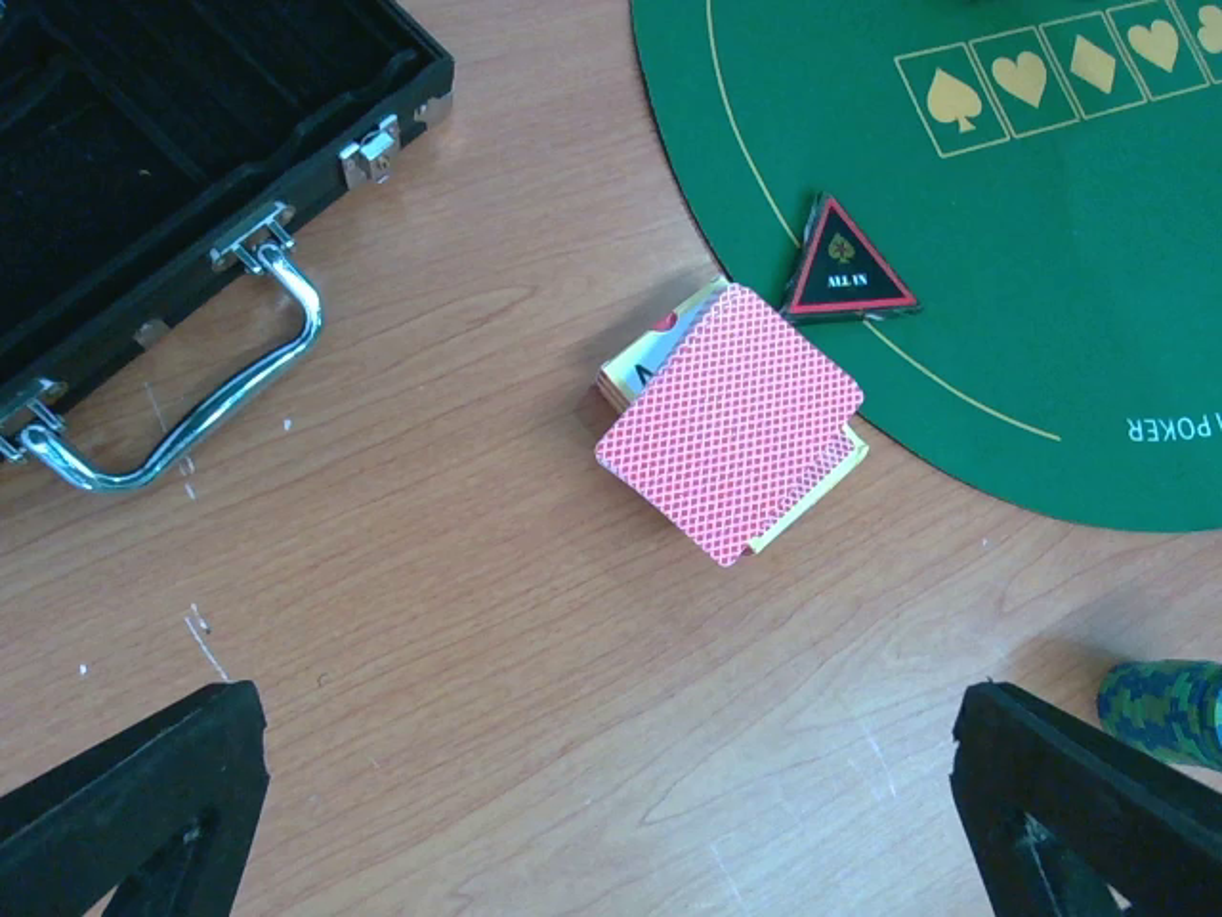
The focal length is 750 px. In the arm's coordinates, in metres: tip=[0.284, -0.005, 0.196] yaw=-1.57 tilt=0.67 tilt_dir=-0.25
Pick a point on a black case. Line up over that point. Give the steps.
Black case: pixel (170, 172)
Where the gripper would land: (511, 660)
Offset right in the image ≈ -0.129 m
Offset up in the image ≈ 0.171 m
Image right, in the arm's axes = (cos(yaw), sin(yaw)) = (cos(-1.57), sin(-1.57)) = (0.001, -1.000)
Image up, in the arm's axes = (-sin(yaw), cos(yaw)) = (1.000, 0.001)
Move = offset right * image right + offset up * image up = -0.129 * (0.001, -1.000) + 0.171 * (1.000, 0.001) = (0.171, 0.129) m
Target = tip + move = (0.284, -0.005) + (0.171, 0.129) = (0.455, 0.124) m
Length of the move = sqrt(0.171^2 + 0.129^2) = 0.214 m
Lined up already (within 0.02 m)? 0.214 >= 0.02, so no
